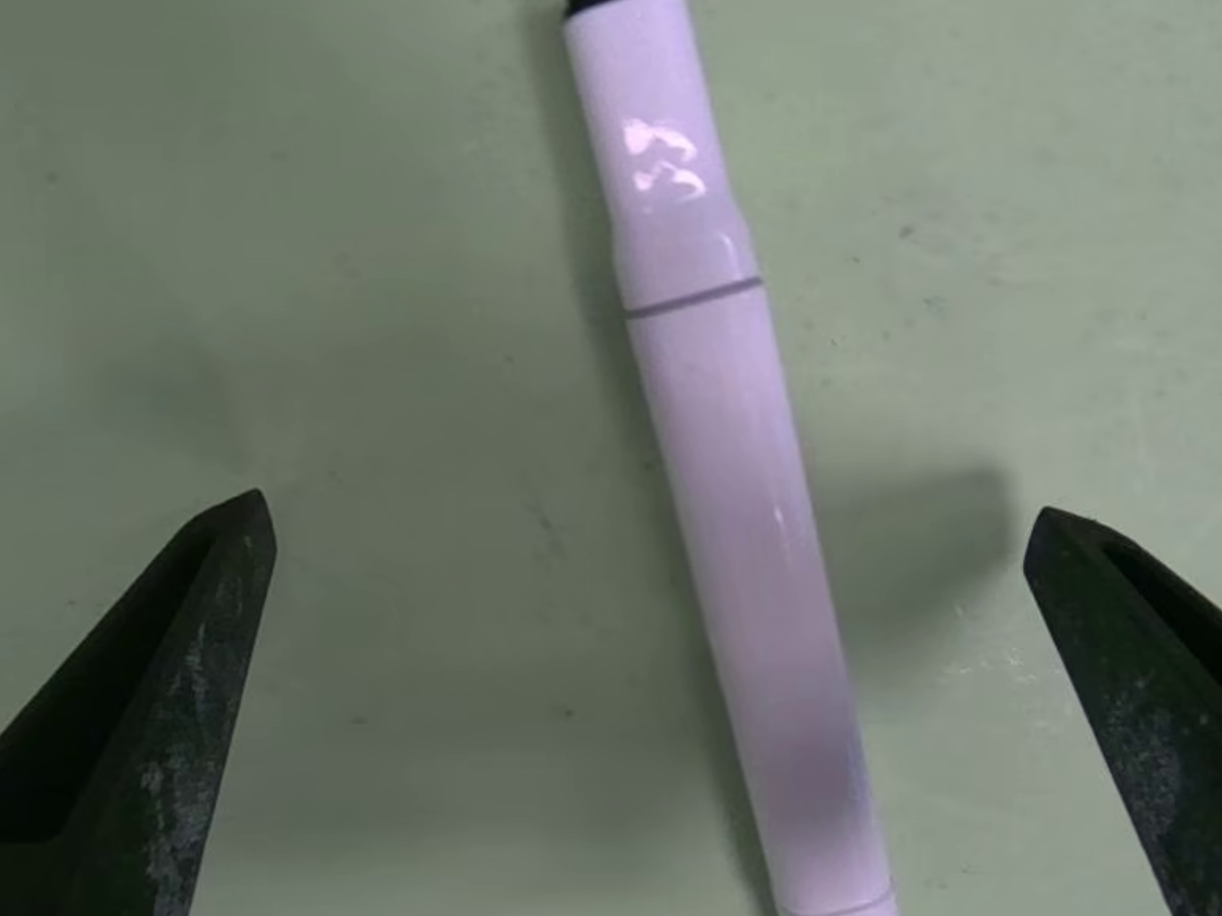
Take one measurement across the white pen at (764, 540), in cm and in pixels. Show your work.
Real span ≈ 1.5 cm
Opposite edges: (687, 558), (815, 529)
Apparent span = √((815 − 687)² + (558 − 529)²) = 131 px
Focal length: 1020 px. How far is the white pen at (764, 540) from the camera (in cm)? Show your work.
Distance from the camera = focal length × real span / apparent span = 1020 × 1.5 / 131 = 11.7 cm
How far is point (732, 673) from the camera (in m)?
0.124
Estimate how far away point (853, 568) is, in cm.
13.4
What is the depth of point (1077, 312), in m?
0.126
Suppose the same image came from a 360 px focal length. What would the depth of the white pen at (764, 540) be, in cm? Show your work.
Distance from the camera = focal length × real span / apparent span = 360 × 1.5 / 131 = 4.1 cm
